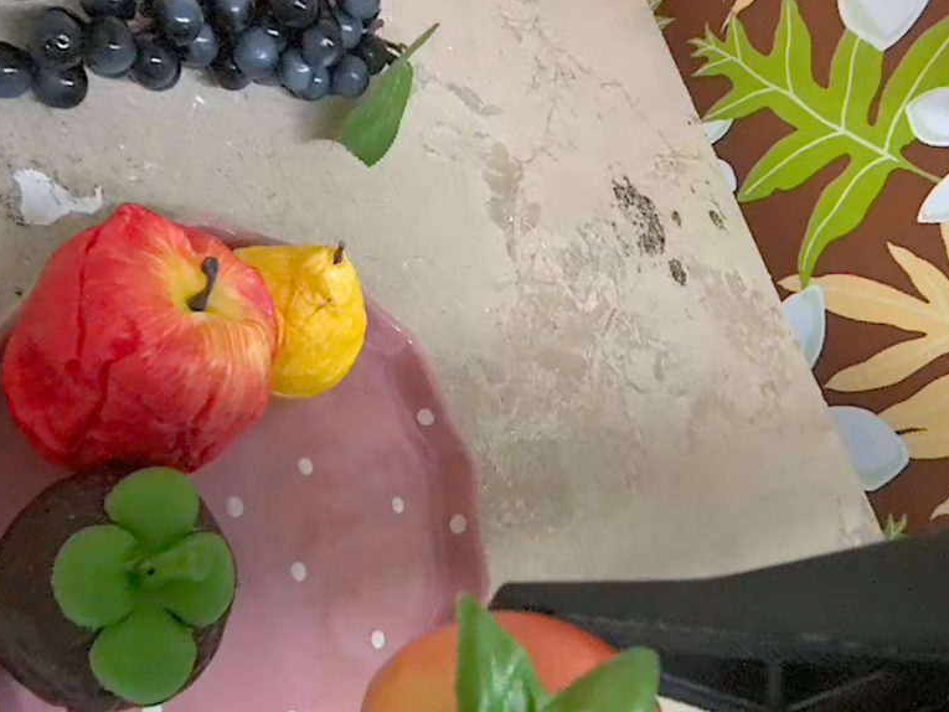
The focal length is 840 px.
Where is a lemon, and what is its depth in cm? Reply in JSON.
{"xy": [308, 275], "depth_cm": 27.3}
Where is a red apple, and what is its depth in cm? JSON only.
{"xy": [134, 373], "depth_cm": 21.4}
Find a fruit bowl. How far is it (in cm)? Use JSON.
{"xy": [341, 493], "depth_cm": 31.6}
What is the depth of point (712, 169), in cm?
67.7
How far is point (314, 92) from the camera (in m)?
0.383
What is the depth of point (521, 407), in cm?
41.6
